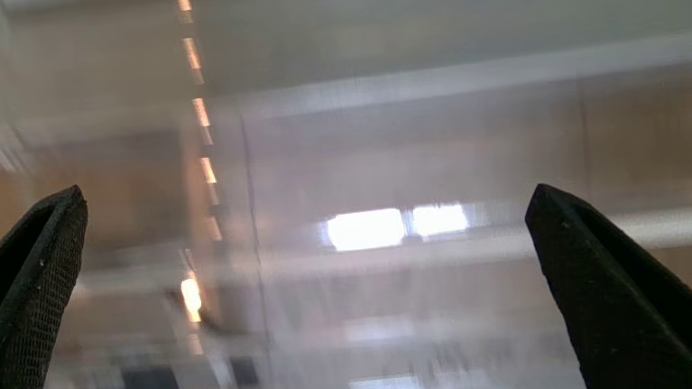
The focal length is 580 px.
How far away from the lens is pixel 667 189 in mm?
1089

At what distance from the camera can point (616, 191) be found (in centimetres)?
108.6

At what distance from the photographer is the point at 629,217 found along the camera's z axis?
1083 mm

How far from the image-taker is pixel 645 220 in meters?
1.085

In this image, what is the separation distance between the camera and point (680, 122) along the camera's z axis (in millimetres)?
1085
